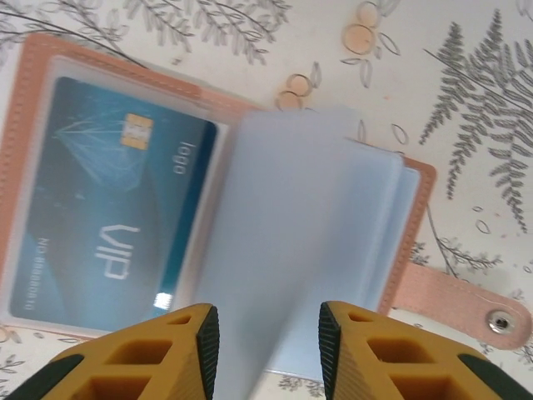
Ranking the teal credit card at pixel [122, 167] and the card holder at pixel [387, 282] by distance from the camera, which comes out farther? the card holder
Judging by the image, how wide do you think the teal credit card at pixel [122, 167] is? 2.2 in
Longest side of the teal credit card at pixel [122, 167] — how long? 3.4 in
